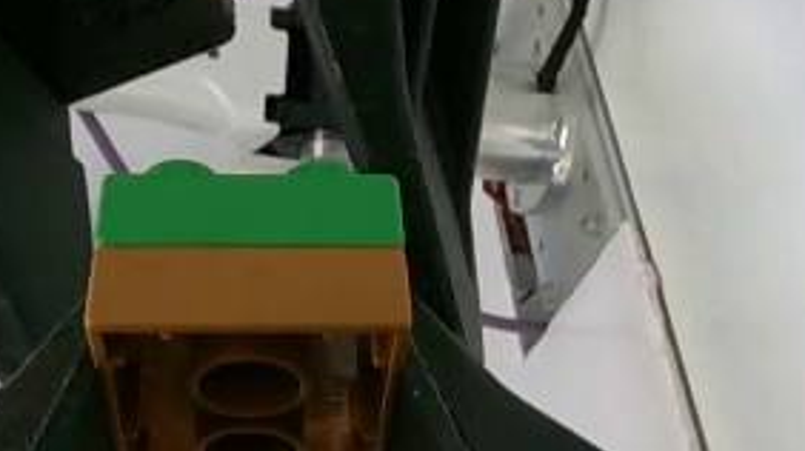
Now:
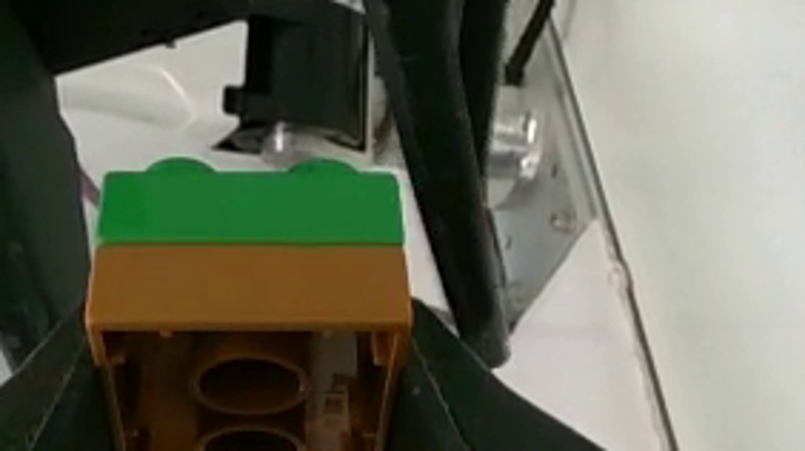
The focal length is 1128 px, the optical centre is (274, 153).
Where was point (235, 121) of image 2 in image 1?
[276, 128]
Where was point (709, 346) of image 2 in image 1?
[736, 345]
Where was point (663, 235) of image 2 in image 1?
[692, 237]
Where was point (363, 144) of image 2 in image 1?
hidden
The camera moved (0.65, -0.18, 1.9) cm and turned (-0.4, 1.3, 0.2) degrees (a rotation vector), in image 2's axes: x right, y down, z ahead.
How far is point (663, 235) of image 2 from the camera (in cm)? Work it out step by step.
Match in image 1: (692, 237)
Lens distortion: small
Without the rotation = (692, 237) rotated by (0.4, -1.3, -0.2) degrees = (663, 227)
Shift in y = 227 − 235 = -8 px, too small to triangulate
Depth by eye ≈ 45.7 cm
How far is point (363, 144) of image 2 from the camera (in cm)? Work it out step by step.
Match in image 1: hidden, so can't triangulate
Depth by eye ≈ 54.6 cm
